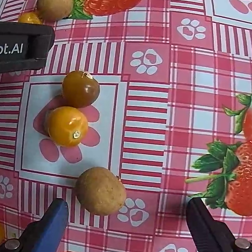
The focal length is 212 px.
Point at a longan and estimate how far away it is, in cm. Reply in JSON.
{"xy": [100, 190], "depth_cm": 10.6}
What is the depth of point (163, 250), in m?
0.124
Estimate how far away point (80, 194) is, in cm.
11.0
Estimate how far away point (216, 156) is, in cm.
12.1
